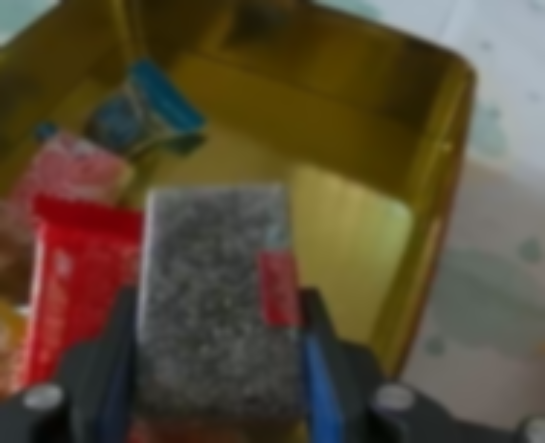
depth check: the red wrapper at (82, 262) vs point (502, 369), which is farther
Point (502, 369)
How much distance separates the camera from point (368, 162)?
21.8 cm
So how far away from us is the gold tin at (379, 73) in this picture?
20.9 cm
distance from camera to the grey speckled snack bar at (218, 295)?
10.8 cm
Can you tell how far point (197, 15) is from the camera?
22.3 cm
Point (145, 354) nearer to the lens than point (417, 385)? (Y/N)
Y
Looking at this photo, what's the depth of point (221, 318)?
10.5 cm
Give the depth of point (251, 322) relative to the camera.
10.5 cm
